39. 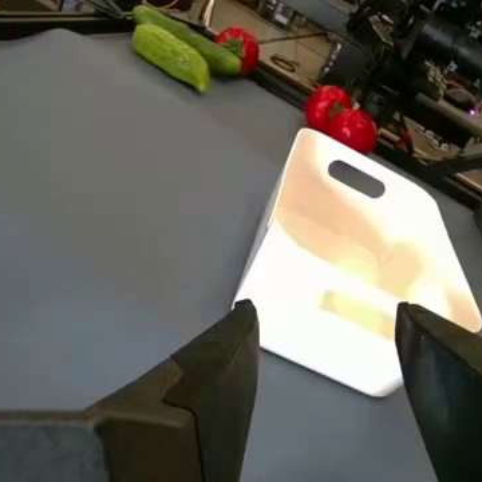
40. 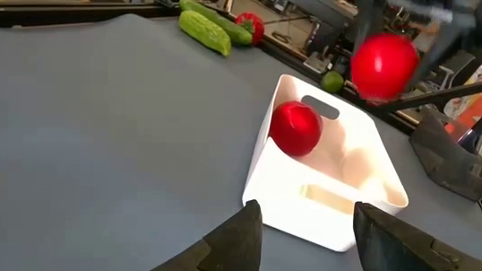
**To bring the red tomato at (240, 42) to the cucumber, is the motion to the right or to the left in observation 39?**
left

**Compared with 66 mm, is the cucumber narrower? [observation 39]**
yep

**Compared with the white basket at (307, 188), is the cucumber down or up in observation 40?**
up

